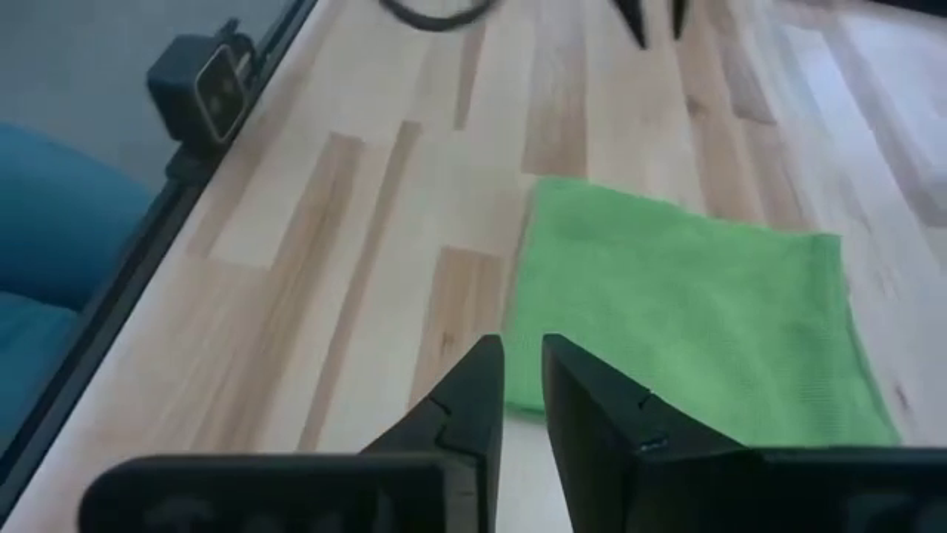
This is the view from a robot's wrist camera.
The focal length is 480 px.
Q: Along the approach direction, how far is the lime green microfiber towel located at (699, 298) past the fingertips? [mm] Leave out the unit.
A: 172
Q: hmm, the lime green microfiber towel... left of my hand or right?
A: right
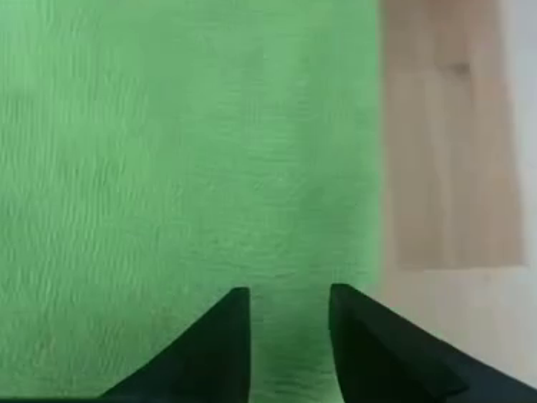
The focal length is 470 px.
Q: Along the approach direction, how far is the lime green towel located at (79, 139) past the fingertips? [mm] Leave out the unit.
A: 42
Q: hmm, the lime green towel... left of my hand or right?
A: left
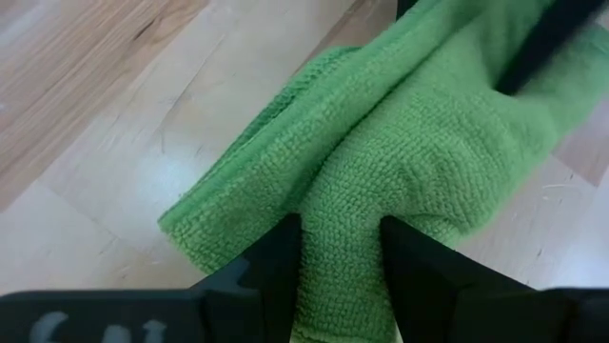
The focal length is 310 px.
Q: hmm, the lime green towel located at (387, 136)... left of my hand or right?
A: right
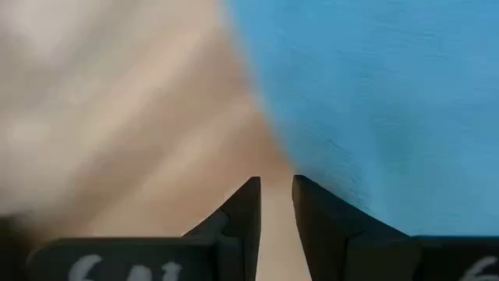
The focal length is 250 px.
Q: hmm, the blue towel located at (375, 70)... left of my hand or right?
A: right
